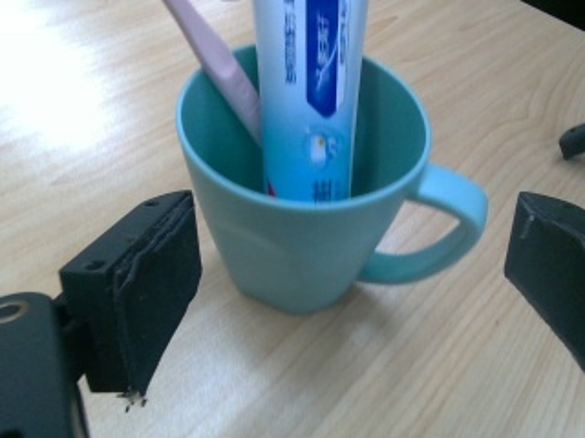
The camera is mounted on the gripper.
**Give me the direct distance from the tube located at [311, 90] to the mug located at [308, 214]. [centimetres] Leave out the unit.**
4.4

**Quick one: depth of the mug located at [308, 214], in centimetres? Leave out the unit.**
11.5

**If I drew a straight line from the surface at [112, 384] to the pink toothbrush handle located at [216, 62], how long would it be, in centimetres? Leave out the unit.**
11.0

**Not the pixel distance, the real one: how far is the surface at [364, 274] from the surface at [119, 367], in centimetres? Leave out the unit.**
13.4

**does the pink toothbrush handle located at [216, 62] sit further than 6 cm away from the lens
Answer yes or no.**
yes

